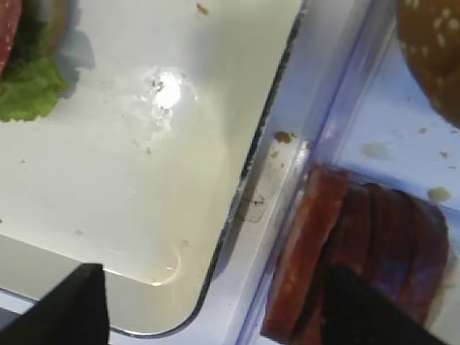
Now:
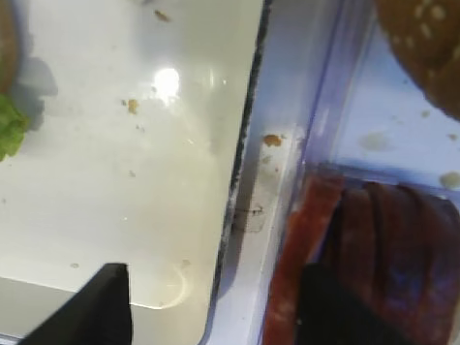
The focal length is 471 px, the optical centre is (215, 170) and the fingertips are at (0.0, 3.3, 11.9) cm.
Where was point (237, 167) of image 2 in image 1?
[252, 152]
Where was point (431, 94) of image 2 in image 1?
[436, 100]
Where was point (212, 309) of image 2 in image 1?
[206, 285]
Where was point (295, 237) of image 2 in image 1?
[313, 217]
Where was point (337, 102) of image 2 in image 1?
[346, 110]
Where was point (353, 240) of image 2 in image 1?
[351, 226]
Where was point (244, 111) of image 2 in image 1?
[266, 102]
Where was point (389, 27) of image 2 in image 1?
[407, 39]
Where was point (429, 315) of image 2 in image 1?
[409, 302]
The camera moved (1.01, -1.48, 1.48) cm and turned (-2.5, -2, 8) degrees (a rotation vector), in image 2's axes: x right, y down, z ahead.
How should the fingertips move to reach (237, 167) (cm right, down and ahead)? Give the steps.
In image 1: (252, 152)
Lens distortion: small
With the camera's turn undone = (252, 152) rotated by (2.5, 2, -8) degrees = (264, 125)
Shift in y = 125 - 167 = -42 px
Pixels from centre = 125 - 170 = -45 px
Depth = (focal length * move down - pixels from centre * move ahead) / shift = (471 * (-1.48) - (-45) * 1.48) / (-42) = (-697.08 - (-66.6)) / (-42) = -630.48 / (-42) = 15.0 cm
Right of the camera = (x - centre x) * depth / focal length = (237 - 215) * 15.0 / 471 = 0.7 cm
Down from the camera = (y - centre y) * depth / focal length = (167 - 170) * 15.0 / 471 = -0.1 cm
From the fingertips = (right, down, depth) - fingertips = (0.7, -0.1, 15.0) - (0.0, 3.3, 11.9) = (0.7, -3.4, 3.1) cm
Between the fingers? no
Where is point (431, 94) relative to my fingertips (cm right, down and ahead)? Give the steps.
In image 1: (436, 100)
Lens distortion: small
With the camera's turn undone = (436, 100) rotated by (2.5, 2, -8) degrees = (445, 45)
Shift in y = 45 - 94 = -49 px
Pixels from centre = 45 - 170 = -125 px
Depth = (focal length * move down - pixels from centre * move ahead) / shift = (471 * (-1.48) - (-125) * 1.48) / (-49) = (-697.08 - (-185)) / (-49) = -512.08 / (-49) = 10.5 cm
Right of the camera = (x - centre x) * depth / focal length = (431 - 215) * 10.5 / 471 = 4.8 cm
Down from the camera = (y - centre y) * depth / focal length = (94 - 170) * 10.5 / 471 = -1.7 cm
From the fingertips = (right, down, depth) - fingertips = (4.8, -1.7, 10.5) - (0.0, 3.3, 11.9) = (4.8, -5.0, -1.4) cm
Between the fingers? no
